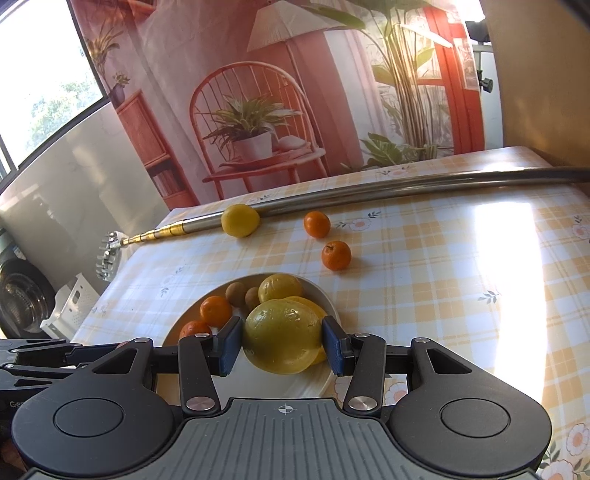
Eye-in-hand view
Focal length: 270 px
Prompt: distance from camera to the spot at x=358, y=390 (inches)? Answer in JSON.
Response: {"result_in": 2.5}

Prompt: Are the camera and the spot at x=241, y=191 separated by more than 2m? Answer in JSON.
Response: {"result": false}

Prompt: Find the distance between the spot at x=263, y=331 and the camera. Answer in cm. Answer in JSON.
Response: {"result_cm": 12.0}

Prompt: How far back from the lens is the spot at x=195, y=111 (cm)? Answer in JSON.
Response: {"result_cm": 79.7}

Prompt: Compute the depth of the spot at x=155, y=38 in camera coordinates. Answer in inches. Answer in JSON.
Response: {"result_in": 24.6}

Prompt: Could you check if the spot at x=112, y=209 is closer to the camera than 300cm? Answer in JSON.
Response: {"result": true}

